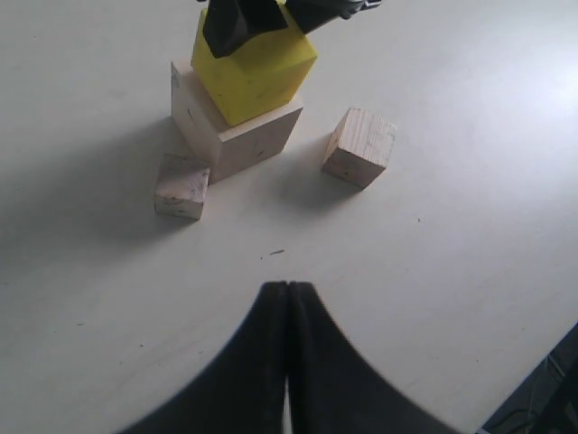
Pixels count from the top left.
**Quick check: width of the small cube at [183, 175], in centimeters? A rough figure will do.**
4cm

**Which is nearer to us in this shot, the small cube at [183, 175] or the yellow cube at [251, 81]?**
the yellow cube

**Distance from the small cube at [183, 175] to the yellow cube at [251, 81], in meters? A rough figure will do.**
0.11m

